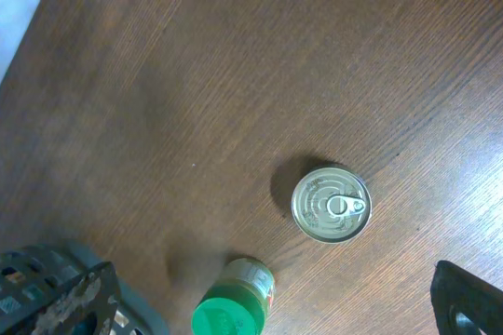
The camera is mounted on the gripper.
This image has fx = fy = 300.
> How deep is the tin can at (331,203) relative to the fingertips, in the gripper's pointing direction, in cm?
17.9 centimeters or so.
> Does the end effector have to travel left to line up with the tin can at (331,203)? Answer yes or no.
no
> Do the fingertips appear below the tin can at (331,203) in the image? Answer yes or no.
Yes.
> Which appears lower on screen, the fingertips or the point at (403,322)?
The point at (403,322) is lower in the camera image.
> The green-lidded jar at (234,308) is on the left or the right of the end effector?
Left for the green-lidded jar at (234,308).
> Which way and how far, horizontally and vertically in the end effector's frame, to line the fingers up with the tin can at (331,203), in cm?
Shift 5.0 centimeters to the right and 8.2 centimeters down.
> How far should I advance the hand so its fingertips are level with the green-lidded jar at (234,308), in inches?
Something like 4.8 inches.
